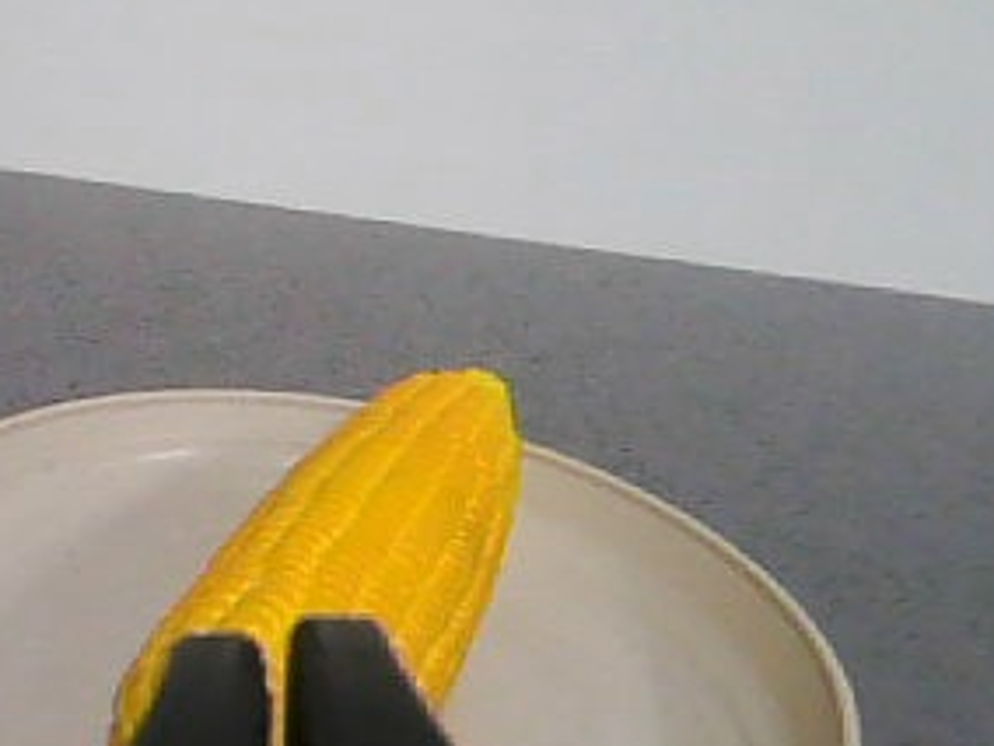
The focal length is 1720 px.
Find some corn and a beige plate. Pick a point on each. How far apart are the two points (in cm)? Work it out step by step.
Corn: pixel (362, 537), depth ≈ 32.8 cm
Beige plate: pixel (694, 698), depth ≈ 35.8 cm
Gap in the image plane ≈ 7.9 cm
Depth gap = 35.8 - 32.8 = 3.0 cm
Distance = √(gap in the image plane² + depth gap²) = √(7.9² + 3.0²) = 8.5 cm
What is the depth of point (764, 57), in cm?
66.6
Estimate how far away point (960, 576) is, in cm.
44.3
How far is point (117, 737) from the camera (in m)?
0.28
